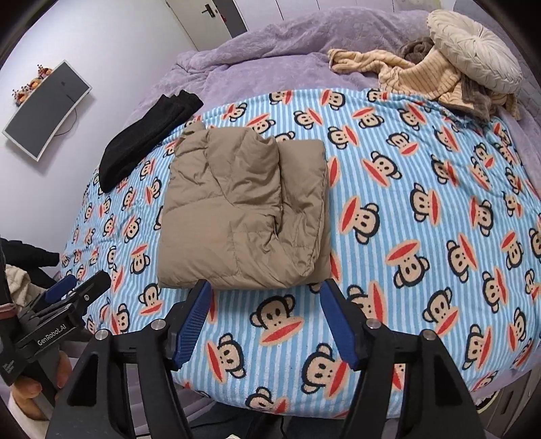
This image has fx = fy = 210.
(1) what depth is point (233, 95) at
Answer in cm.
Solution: 59.9 cm.
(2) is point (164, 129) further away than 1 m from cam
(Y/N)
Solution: N.
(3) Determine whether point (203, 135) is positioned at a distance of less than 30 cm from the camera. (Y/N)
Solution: N.
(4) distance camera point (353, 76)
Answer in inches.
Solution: 19.4 in.
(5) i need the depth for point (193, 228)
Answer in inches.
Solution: 11.3 in.
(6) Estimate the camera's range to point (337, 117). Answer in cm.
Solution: 45.2 cm.
